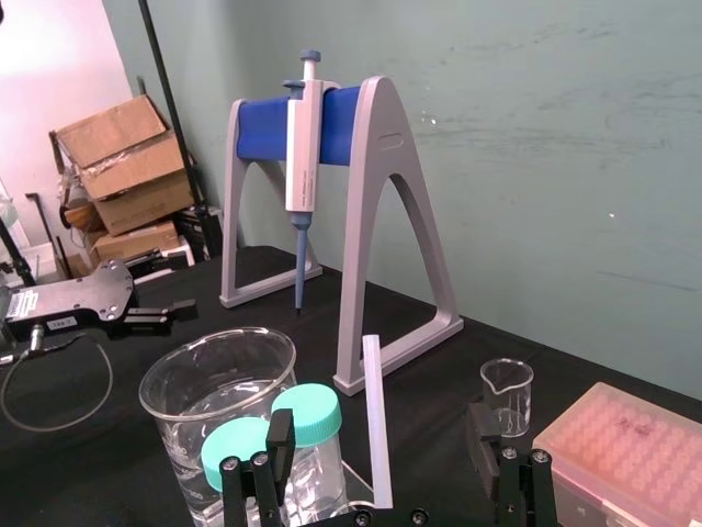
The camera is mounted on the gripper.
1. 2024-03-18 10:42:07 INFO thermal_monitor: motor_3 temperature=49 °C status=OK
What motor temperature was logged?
49 °C
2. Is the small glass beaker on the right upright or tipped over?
The small beaker is standing upright.
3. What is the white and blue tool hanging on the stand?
It is a laboratory pipette.
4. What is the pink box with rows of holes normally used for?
It is normally used for holding pipette tips.
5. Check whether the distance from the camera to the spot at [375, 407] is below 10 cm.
No.
